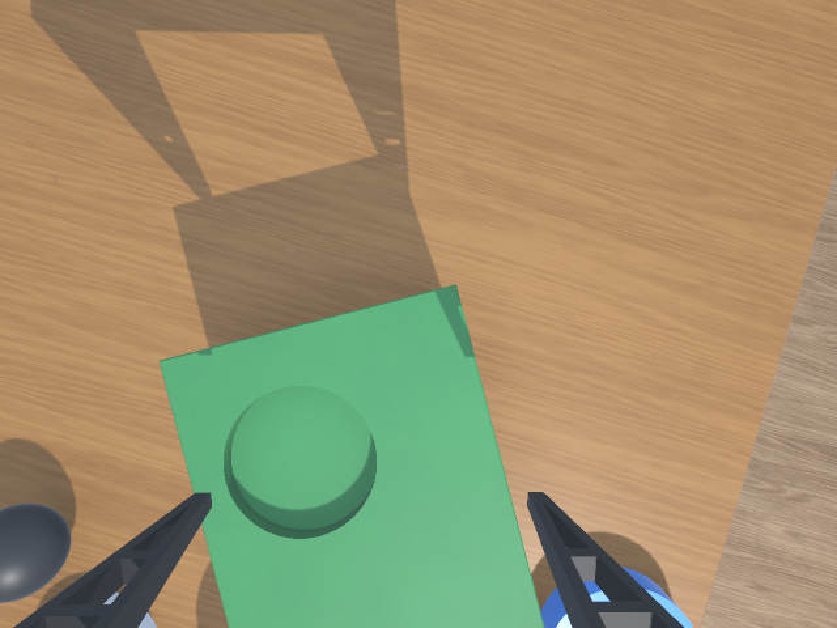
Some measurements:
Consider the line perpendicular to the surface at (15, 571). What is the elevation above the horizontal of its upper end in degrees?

53

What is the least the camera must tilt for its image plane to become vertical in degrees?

89

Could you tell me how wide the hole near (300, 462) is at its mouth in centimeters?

5.3

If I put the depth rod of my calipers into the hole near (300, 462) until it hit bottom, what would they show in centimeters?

0.8

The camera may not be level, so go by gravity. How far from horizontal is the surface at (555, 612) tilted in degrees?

90

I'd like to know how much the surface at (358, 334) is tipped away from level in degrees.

0

